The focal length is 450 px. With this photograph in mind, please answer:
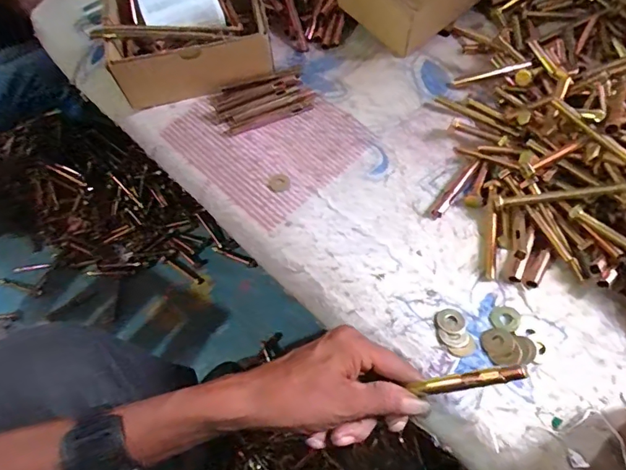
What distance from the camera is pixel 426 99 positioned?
533 millimetres

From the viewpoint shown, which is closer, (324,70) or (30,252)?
(324,70)

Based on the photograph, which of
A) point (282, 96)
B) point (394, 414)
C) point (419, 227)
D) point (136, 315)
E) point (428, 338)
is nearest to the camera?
point (394, 414)

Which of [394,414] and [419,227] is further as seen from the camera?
[419,227]

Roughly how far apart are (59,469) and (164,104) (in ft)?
1.330

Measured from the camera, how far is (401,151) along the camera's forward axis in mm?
504

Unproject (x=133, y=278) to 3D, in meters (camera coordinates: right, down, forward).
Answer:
(-0.390, 0.095, 0.981)

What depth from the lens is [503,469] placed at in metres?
0.331

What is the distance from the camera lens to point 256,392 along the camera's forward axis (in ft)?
0.999

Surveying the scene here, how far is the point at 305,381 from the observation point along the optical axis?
303mm

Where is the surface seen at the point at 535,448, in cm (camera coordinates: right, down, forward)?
(16.5, 15.8, 33.3)

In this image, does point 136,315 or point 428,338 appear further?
point 136,315

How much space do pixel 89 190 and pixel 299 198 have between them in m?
0.702

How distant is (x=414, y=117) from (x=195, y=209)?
665mm

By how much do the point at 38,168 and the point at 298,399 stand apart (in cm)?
95.7

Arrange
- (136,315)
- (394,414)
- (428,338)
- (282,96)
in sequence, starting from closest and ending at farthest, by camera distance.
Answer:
(394,414)
(428,338)
(282,96)
(136,315)

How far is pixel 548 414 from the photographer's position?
350 mm

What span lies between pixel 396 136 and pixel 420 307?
0.208m

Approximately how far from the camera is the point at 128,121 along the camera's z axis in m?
0.561

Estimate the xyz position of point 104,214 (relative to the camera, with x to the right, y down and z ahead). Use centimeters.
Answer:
(-46.8, -4.7, 101.2)

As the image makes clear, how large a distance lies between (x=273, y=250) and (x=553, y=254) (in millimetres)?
265

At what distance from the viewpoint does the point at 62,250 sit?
3.329 ft

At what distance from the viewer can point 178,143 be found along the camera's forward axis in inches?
20.74
